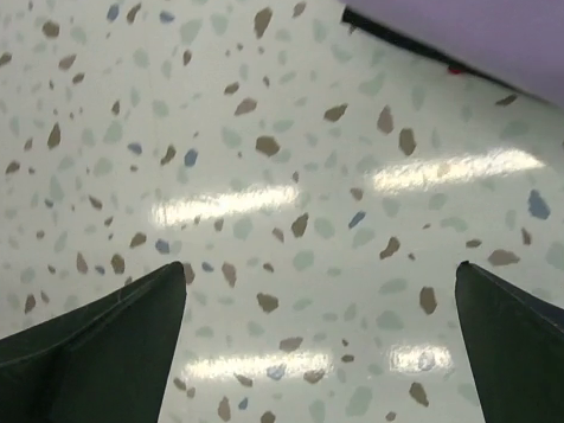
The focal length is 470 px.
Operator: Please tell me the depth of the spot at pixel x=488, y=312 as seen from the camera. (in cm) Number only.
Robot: 11.6
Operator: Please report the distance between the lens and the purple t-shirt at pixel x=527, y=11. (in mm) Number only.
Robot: 225
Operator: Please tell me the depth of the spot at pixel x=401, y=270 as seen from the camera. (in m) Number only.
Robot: 0.346
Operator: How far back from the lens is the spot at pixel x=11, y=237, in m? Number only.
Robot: 0.479
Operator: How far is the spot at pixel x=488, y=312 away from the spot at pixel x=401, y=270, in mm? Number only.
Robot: 234
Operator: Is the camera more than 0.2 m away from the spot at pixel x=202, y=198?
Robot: Yes.
